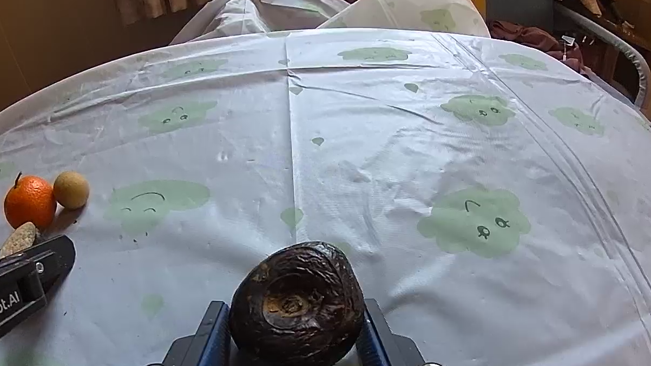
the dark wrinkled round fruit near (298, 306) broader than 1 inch Yep.
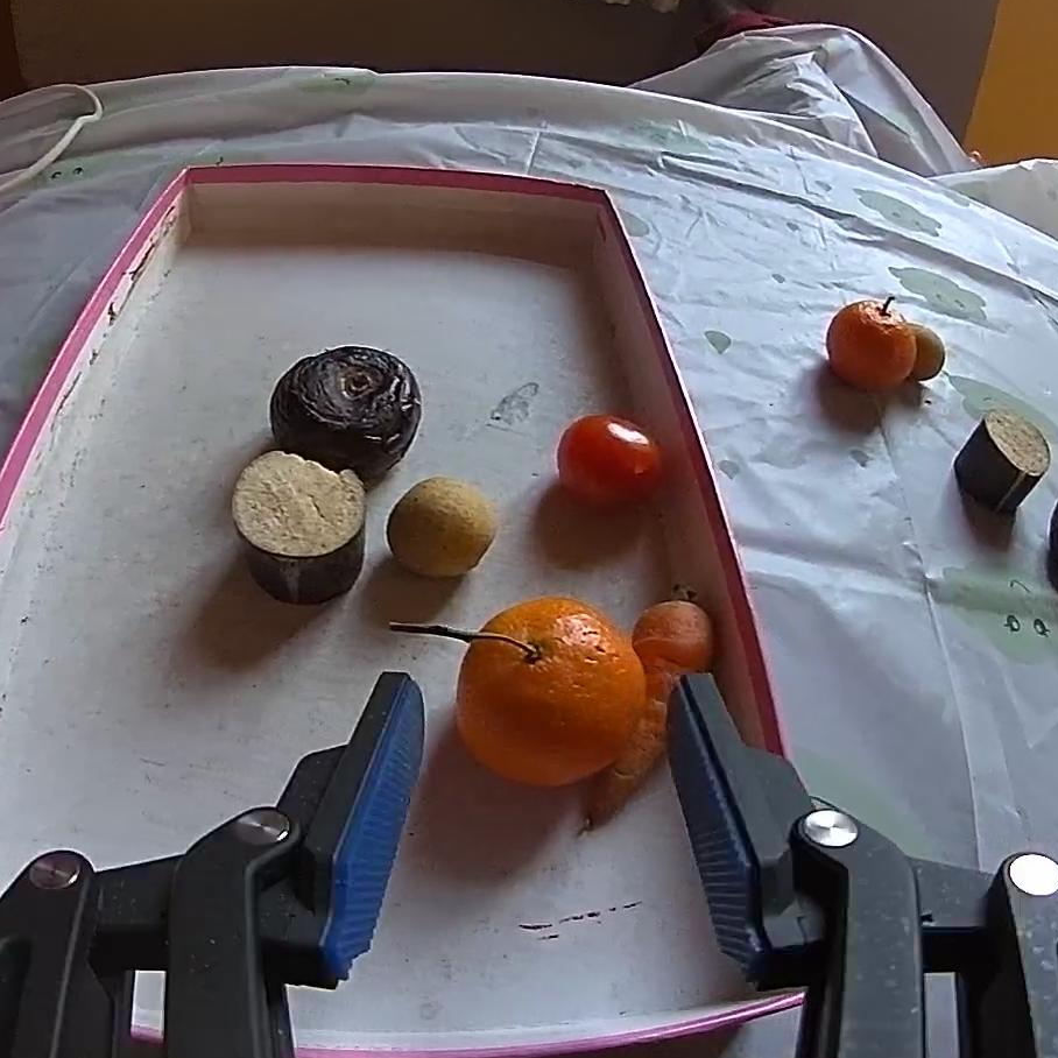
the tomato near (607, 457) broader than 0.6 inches Yep.
